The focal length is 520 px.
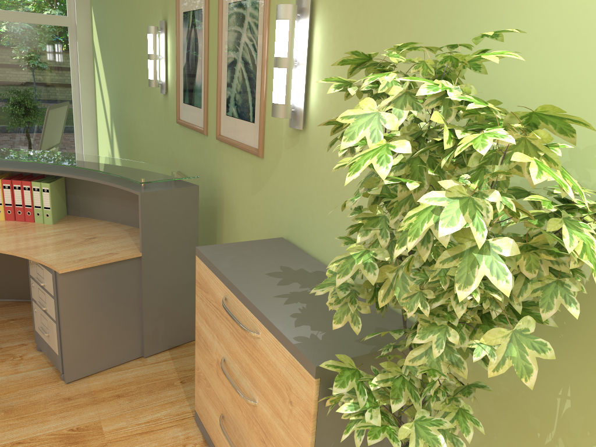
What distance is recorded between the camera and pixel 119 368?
3141mm

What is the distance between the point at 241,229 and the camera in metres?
3.19

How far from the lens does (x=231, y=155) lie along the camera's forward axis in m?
3.23

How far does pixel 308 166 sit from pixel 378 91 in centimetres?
113

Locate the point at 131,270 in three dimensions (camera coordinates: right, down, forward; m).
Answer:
(-0.99, 0.28, 3.06)

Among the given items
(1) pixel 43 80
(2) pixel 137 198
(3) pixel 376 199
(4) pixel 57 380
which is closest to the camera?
(3) pixel 376 199

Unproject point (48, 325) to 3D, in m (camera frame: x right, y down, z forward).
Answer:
(-1.45, 0.59, 3.00)

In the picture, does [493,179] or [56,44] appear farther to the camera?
[56,44]

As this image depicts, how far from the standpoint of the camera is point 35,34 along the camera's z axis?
741cm

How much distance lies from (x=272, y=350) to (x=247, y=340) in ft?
0.71

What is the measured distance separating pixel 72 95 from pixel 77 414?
635cm

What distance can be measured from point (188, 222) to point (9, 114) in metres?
5.19

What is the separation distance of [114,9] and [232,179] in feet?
12.8

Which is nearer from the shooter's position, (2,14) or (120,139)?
(120,139)

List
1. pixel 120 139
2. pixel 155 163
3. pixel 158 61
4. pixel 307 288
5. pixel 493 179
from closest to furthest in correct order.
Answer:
pixel 493 179 → pixel 307 288 → pixel 158 61 → pixel 155 163 → pixel 120 139

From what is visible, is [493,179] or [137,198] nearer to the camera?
[493,179]

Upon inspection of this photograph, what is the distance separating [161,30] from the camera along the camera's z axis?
4.23m

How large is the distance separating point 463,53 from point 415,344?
0.88 m

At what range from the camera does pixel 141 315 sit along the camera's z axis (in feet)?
10.4

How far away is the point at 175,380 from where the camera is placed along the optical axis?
10.0 ft

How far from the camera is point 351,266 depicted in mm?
1133

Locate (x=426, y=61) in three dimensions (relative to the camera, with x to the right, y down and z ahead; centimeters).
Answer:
(25, -32, 102)

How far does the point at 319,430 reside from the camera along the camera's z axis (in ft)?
5.24
